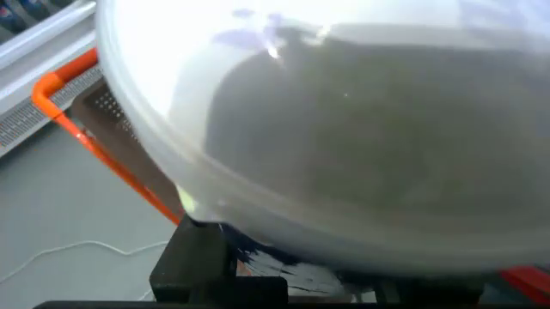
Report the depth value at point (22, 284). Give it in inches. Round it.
44
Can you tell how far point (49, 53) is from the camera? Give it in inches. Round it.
43
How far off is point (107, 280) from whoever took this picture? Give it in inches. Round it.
43
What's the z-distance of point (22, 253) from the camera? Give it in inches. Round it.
47
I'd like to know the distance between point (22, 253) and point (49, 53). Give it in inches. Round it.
33
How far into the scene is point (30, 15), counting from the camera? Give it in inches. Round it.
43
